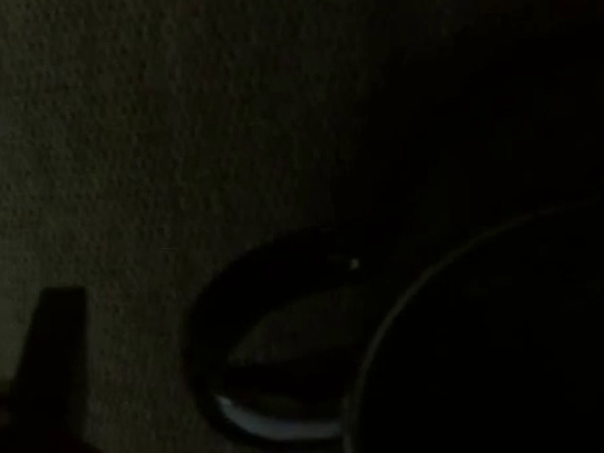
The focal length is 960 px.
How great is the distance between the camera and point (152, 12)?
0.225 metres

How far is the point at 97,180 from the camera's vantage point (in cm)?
24.7

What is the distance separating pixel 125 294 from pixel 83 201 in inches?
1.13

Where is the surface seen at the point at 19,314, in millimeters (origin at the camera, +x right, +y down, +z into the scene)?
(-84, 26, 278)

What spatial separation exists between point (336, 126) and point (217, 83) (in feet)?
0.099

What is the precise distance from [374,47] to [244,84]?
3.1 centimetres

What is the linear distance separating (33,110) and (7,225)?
38 mm

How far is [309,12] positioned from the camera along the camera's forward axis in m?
0.218

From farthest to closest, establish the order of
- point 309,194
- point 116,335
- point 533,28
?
point 116,335 > point 309,194 > point 533,28

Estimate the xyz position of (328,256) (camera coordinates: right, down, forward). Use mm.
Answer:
(5, 6, 207)

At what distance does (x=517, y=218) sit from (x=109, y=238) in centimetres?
13.4

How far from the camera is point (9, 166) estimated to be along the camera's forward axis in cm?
25.3

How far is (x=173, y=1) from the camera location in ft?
0.731

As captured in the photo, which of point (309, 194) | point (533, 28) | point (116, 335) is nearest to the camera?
point (533, 28)

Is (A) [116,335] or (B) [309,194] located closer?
(B) [309,194]

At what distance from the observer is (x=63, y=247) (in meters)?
0.259

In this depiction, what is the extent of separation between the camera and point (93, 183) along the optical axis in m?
0.248

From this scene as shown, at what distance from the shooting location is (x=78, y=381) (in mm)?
137

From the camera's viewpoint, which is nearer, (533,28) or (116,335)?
(533,28)

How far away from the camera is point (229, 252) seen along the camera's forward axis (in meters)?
0.246

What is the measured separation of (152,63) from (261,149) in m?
0.034

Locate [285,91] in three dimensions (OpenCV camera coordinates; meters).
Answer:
(-0.004, -0.032, 0.226)
